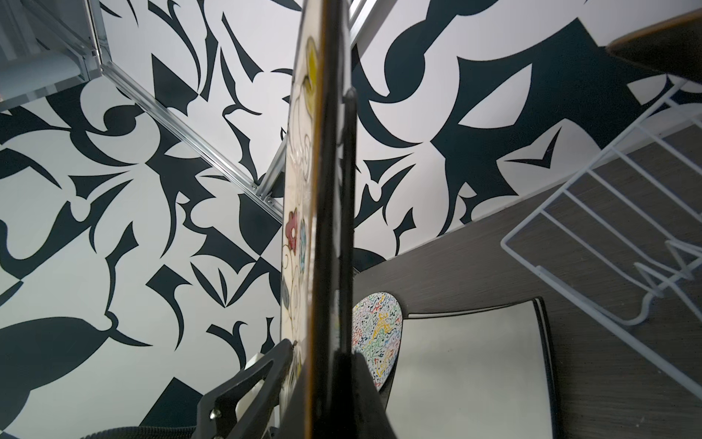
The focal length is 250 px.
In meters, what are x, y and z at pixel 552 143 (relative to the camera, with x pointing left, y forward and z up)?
(-0.323, 0.431, 0.114)

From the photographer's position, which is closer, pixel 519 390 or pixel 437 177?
pixel 519 390

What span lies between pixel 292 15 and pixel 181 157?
0.499 m

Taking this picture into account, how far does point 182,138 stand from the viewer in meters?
0.713

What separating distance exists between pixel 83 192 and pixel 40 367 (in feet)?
1.113

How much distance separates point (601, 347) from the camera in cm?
25.9

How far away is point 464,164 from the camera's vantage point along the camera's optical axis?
506 millimetres

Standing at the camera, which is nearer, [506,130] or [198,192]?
[506,130]

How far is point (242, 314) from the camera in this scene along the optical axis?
63.5 centimetres

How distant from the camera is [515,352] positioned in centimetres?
28.4

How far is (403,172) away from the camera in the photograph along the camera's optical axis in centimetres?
56.6

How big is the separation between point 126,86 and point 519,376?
102.5 cm

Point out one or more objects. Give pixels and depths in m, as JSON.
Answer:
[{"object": "white-backed square plate", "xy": [467, 363], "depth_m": 0.314}, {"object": "round squiggle plate", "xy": [376, 328], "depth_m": 0.547}]

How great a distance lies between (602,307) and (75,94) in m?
1.092

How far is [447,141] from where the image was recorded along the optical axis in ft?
1.610

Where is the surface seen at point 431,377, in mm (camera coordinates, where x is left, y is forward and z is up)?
(-106, 338, -197)

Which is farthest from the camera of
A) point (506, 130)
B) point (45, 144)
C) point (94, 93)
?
point (94, 93)

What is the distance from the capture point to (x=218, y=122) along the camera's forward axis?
0.657 meters
